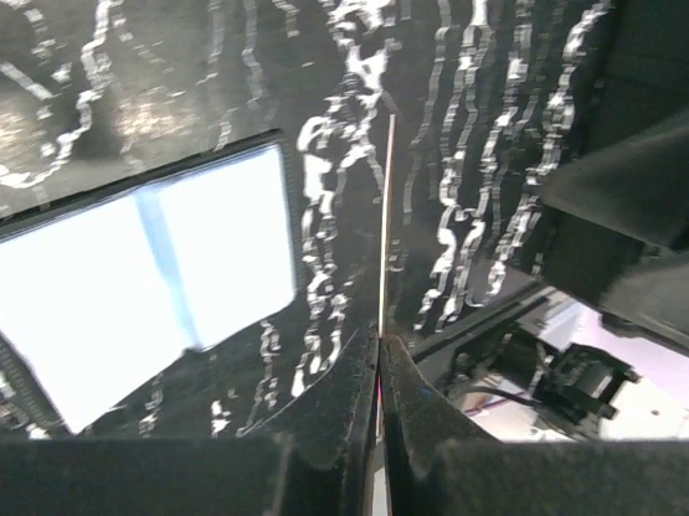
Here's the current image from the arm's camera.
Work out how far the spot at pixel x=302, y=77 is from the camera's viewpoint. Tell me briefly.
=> The camera is separated from the spot at pixel x=302, y=77 by 280 mm.
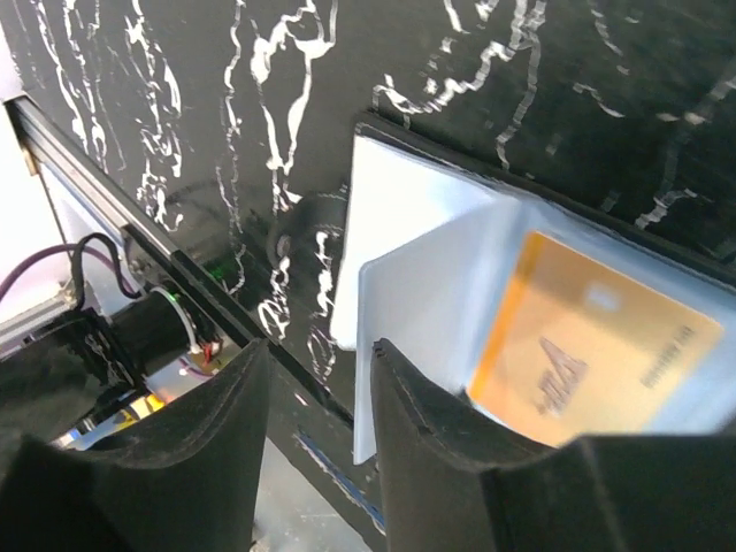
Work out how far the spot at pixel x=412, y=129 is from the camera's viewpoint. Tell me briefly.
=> The camera is separated from the spot at pixel x=412, y=129 by 180 mm.
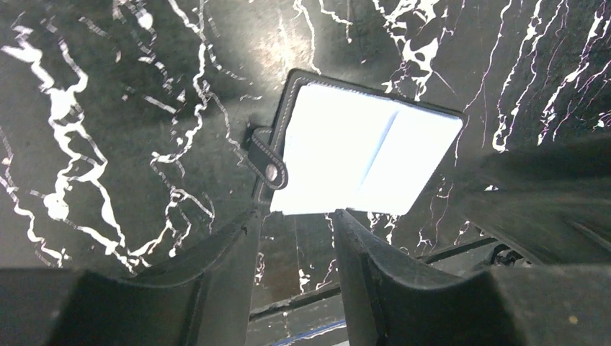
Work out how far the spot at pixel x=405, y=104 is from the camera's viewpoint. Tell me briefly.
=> The camera is separated from the spot at pixel x=405, y=104 by 232 mm.
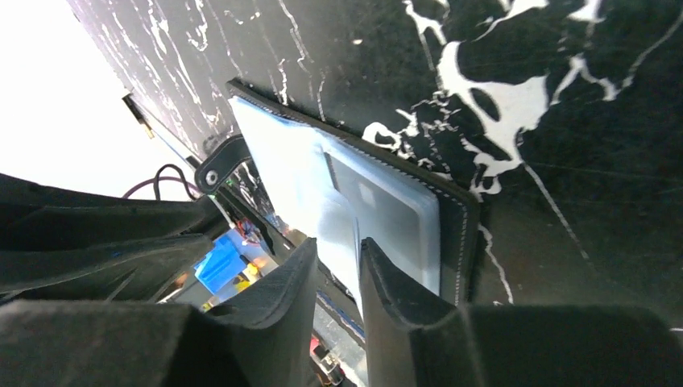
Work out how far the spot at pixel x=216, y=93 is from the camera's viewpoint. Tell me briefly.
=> The camera is separated from the spot at pixel x=216, y=93 by 233 mm.
